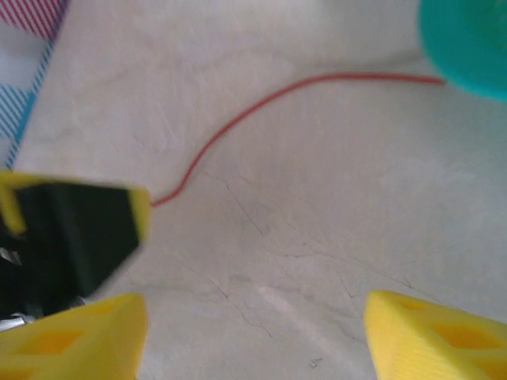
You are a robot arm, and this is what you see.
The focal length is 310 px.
1. Relative to where the hand is now, is the teal basket at (x=463, y=32) left or right?
Right.
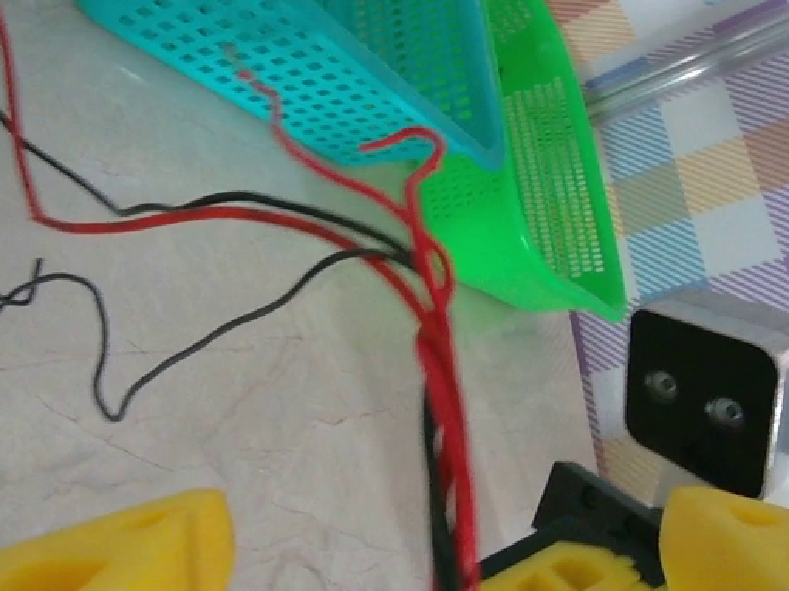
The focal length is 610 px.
2. Relative to where the hand is now, is the teal basket at (x=355, y=14) left or right?
Left.
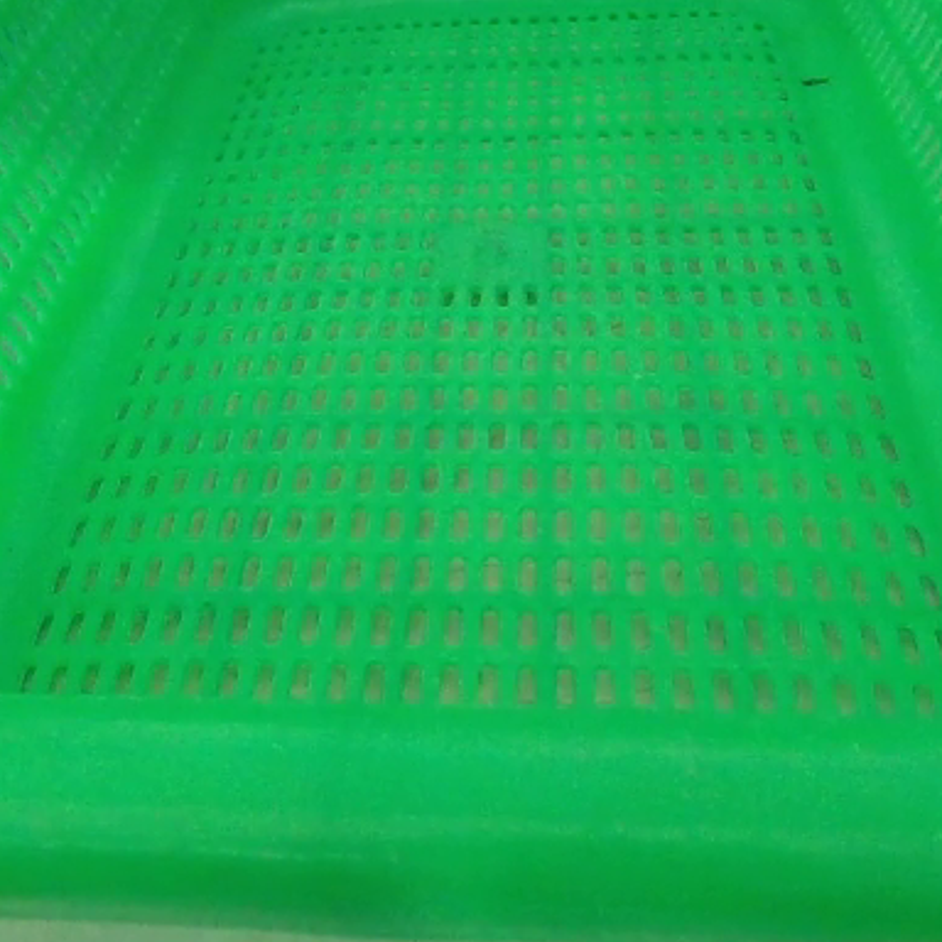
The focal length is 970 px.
3. Relative to where the hand is now, is the green basket at (x=540, y=440) left or right?
Right.
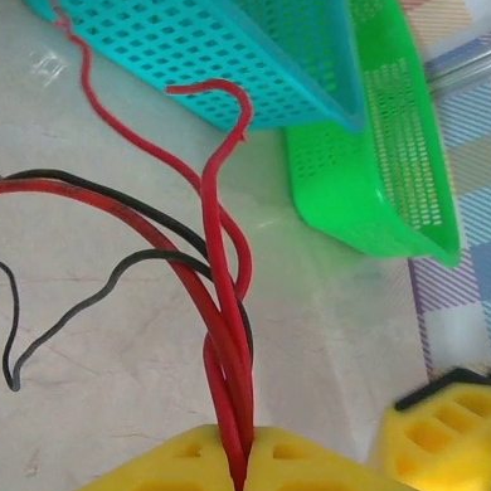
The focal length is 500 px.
4. Relative to where the hand is now, is the teal basket at (x=169, y=28) left or right?
Left.
